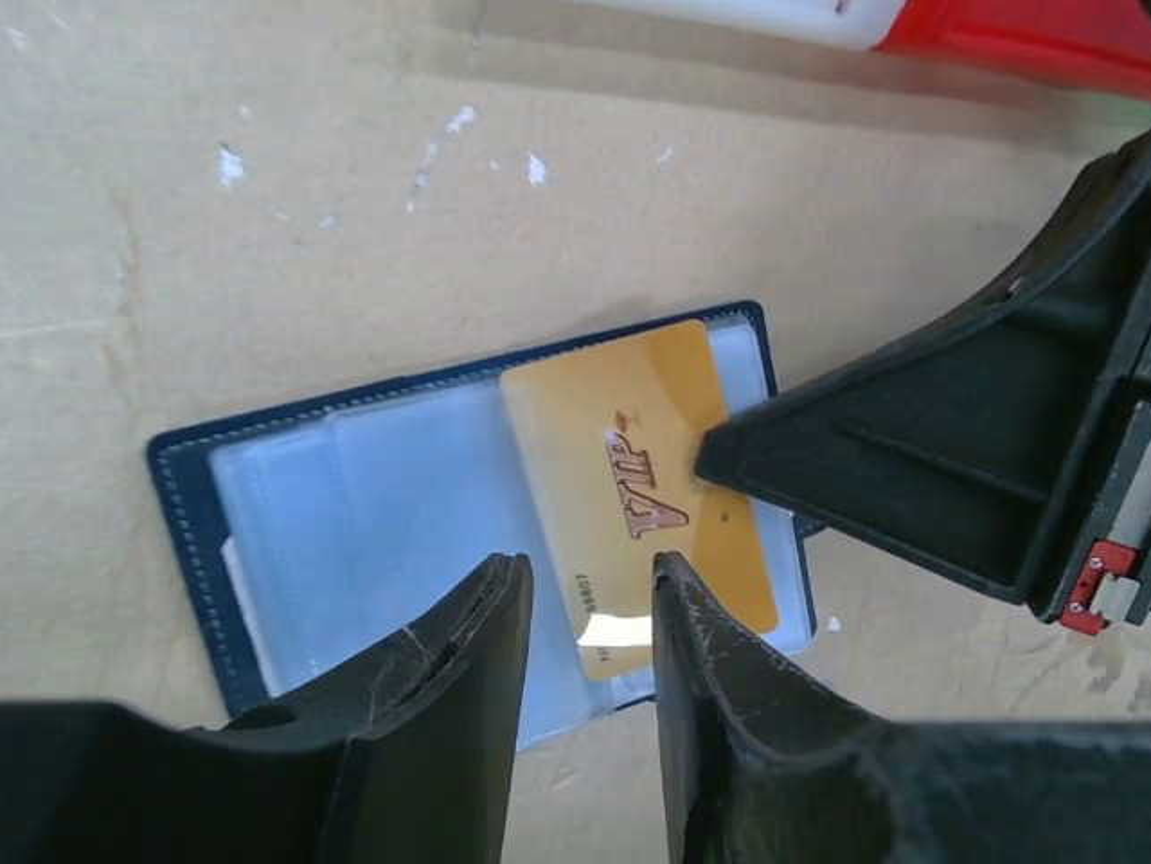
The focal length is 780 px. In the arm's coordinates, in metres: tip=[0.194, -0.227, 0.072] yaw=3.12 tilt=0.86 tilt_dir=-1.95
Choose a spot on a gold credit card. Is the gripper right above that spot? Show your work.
Gold credit card: at (614, 404)
Going straight down, the gripper lands at: (516, 528)
Error right in the picture ≈ 0.022 m
Error up in the picture ≈ 0.032 m
Picture right, in the arm's axes = (cos(yaw), sin(yaw)) = (cos(3.12), sin(3.12)) = (-1.000, 0.022)
Picture up, in the arm's axes = (-sin(yaw), cos(yaw)) = (-0.022, -1.000)
Move = error right × picture right + error up × picture up = 0.022 × (-1.000, 0.022) + 0.032 × (-0.022, -1.000) = (-0.023, -0.032) m
Target = tip + move = (0.194, -0.227) + (-0.023, -0.032) = (0.171, -0.259) m
Distance to move = √((-0.023)² + (-0.032)²) = 0.039 m
Lined up (within 0.02 m)? 0.039 ≥ 0.02, so no
